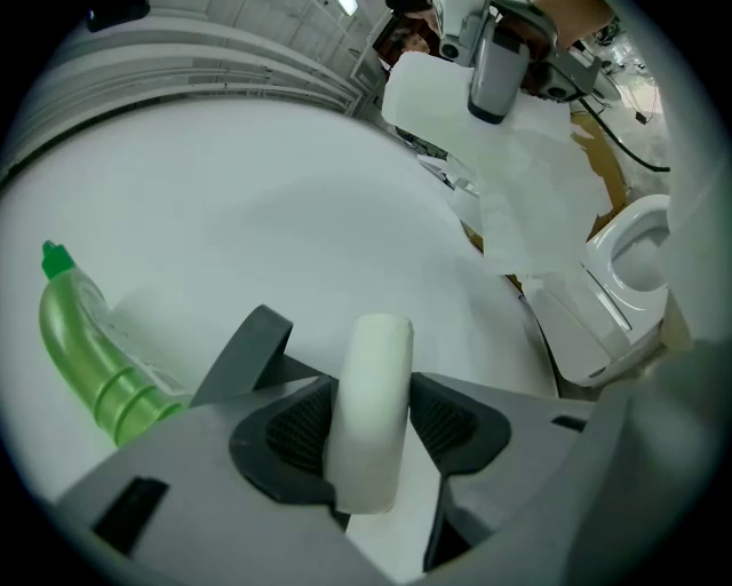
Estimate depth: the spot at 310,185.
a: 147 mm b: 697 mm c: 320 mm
c
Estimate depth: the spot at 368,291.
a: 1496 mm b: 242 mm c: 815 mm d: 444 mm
b
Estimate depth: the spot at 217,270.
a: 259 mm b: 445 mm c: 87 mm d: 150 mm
d
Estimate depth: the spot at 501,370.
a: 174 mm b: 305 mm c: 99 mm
b
